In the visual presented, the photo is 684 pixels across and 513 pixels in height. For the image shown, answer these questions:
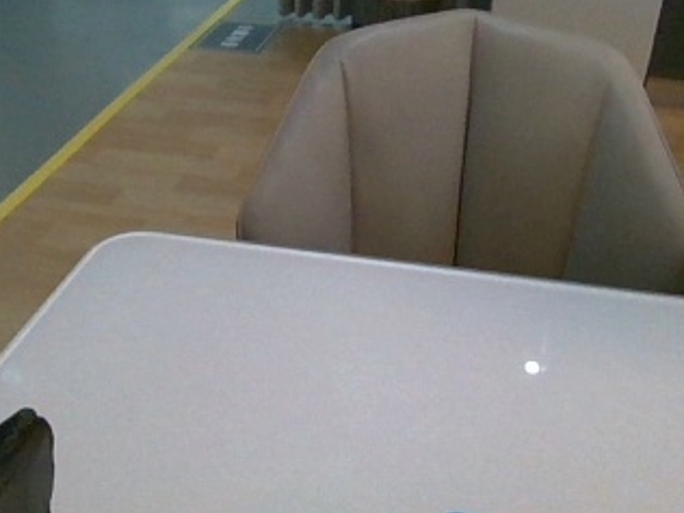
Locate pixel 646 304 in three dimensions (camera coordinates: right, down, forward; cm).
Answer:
(28.6, 4.5, 81.7)

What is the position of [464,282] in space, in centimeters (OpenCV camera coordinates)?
(11.8, 2.5, 83.7)

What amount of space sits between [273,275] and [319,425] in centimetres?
22.9

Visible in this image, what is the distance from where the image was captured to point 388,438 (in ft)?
2.028

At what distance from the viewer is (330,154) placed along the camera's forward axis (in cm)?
86.0

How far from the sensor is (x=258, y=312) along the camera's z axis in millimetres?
767

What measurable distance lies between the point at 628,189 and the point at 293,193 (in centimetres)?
32.2

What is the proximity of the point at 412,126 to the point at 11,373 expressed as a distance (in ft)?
1.427

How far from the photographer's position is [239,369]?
0.689 meters

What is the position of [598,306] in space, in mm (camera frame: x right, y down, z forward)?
(240, 47, 812)

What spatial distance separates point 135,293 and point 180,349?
101 millimetres

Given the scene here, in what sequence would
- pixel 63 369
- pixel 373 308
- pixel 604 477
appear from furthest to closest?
pixel 373 308
pixel 63 369
pixel 604 477

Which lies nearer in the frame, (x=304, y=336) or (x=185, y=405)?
(x=185, y=405)

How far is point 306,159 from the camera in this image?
2.812ft

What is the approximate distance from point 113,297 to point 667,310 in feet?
1.671

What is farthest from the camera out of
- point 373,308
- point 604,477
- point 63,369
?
point 373,308

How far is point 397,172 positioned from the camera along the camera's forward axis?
0.865 meters

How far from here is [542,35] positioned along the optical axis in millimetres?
848

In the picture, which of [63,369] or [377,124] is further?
[377,124]

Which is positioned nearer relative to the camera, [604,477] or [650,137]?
[604,477]

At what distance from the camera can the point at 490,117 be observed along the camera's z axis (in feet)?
2.778

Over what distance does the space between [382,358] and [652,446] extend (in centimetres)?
21.8

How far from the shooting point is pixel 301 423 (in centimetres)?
63.0
